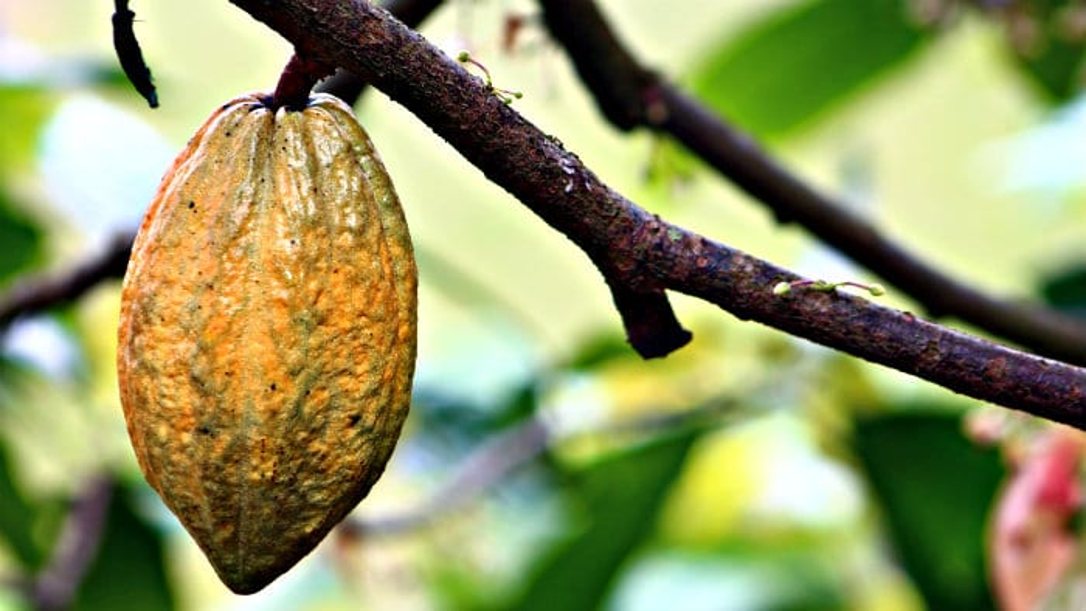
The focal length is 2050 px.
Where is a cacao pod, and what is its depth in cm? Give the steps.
Pixel: (267, 332)
Endpoints: (249, 588), (286, 109)
Size in the image = sqrt((286 - 249)^2 + (588 - 109)^2) = 480 px
Real size: about 16.5 cm
Depth = focal length * real size / size in the image = 2050 * 16.5 / 480 = 70.5 cm
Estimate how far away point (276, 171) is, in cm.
70.2
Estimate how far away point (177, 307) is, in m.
0.70
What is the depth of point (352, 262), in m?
0.70
